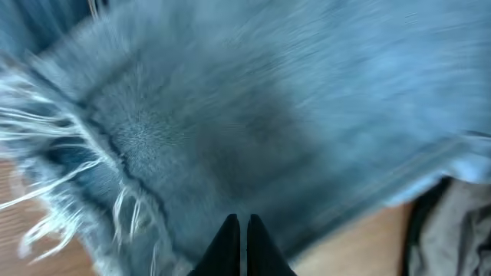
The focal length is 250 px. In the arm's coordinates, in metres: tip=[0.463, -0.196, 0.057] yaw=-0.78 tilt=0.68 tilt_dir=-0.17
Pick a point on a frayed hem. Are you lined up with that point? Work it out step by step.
Frayed hem: pixel (84, 153)
Going straight down, the gripper lands at: (193, 192)
Error right in the image ≈ -0.050 m
Error up in the image ≈ 0.024 m
Image right, in the arm's axes = (cos(yaw), sin(yaw)) = (cos(-0.78), sin(-0.78)) = (0.711, -0.703)
Image up, in the arm's axes = (-sin(yaw), cos(yaw)) = (0.703, 0.711)
Move = error right × image right + error up × image up = -0.050 × (0.711, -0.703) + 0.024 × (0.703, 0.711) = (-0.019, 0.052) m
Target = tip + move = (0.463, -0.196) + (-0.019, 0.052) = (0.444, -0.144) m
Length of the move = √((-0.019)² + 0.052²) = 0.055 m
Lined up (within 0.02 m)? 0.055 ≥ 0.02, so no
